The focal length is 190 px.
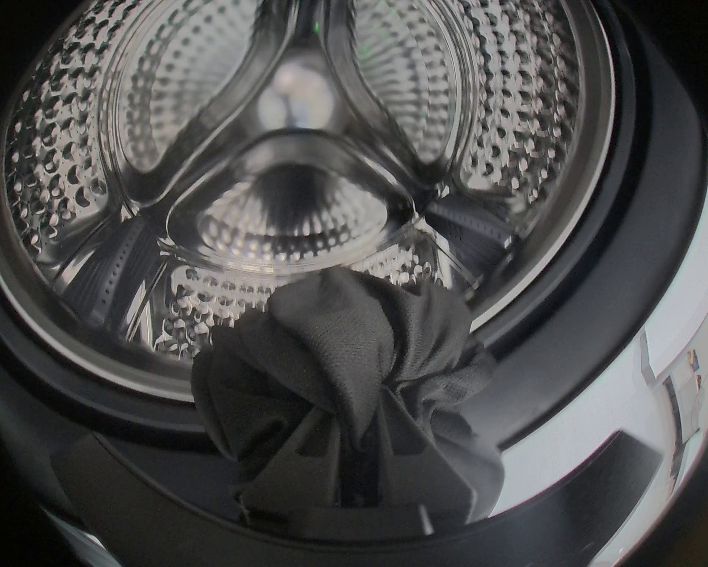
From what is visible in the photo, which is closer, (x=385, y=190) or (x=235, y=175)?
(x=235, y=175)

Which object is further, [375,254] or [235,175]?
[375,254]

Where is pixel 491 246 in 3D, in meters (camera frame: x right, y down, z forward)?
(0.153, -0.041, 0.183)

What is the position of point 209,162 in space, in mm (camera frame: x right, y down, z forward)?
(-161, -135, 160)

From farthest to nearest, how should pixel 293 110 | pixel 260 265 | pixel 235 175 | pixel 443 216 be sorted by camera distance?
pixel 260 265, pixel 443 216, pixel 235 175, pixel 293 110

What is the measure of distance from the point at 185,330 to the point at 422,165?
389 mm

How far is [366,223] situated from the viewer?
31.2 centimetres

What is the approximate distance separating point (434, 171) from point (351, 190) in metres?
0.147

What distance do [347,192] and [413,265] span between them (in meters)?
0.148

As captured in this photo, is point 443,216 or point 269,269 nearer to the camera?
point 443,216

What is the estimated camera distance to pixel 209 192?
0.187 m

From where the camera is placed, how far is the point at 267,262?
0.295 m

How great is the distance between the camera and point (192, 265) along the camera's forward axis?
0.718ft

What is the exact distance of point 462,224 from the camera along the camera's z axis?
0.213m

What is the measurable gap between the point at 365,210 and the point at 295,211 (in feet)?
0.356

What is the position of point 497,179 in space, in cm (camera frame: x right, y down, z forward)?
(19.5, -14.0, 20.1)

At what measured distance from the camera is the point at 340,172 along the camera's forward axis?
22.7 centimetres

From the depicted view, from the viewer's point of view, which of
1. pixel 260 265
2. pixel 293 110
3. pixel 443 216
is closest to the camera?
pixel 293 110

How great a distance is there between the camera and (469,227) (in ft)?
0.673

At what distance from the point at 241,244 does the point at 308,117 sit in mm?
199

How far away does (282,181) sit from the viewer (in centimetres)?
21.2

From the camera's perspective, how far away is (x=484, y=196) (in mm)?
226

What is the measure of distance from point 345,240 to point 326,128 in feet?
0.583
